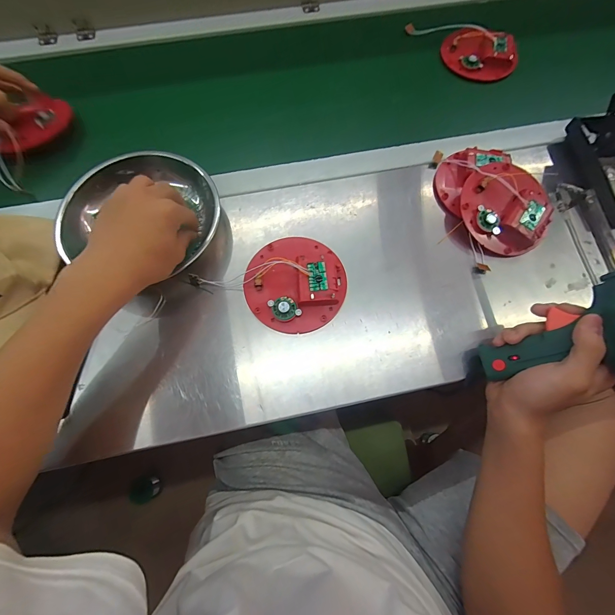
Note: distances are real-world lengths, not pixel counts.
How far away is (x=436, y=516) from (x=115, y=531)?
0.873m

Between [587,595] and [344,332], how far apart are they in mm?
1489

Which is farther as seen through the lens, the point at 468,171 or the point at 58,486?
the point at 58,486

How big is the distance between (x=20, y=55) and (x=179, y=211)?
0.460 m

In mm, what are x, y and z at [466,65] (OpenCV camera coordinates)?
(255, -389, 504)

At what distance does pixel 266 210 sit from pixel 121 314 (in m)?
0.231

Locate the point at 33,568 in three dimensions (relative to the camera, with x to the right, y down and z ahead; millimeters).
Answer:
(-180, 171, 203)

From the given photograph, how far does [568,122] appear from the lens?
45.1 centimetres

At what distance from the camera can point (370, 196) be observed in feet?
1.410

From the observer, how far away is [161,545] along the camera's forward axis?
0.880 metres

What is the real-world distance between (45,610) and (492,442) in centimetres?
38.5

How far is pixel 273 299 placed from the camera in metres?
0.372

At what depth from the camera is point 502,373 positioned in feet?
1.069

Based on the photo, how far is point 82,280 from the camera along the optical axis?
0.268 m

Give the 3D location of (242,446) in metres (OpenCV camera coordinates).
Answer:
(-0.093, 0.200, 0.445)

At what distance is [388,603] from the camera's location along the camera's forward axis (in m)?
0.296

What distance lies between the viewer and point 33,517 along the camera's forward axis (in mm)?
737

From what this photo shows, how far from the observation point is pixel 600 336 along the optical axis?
10.77 inches

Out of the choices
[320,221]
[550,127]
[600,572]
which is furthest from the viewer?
[600,572]

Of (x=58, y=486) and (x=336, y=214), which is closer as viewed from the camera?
(x=336, y=214)

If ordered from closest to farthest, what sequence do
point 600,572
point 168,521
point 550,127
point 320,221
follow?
point 320,221
point 550,127
point 168,521
point 600,572

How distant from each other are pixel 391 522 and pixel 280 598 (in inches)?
7.55

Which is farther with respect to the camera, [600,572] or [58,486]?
[600,572]
